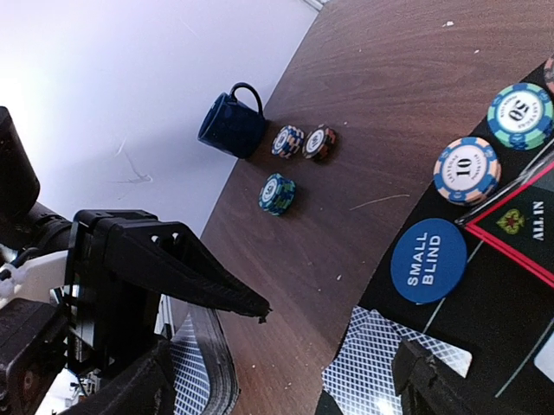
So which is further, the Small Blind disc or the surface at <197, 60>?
the surface at <197, 60>
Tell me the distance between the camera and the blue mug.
43 centimeters
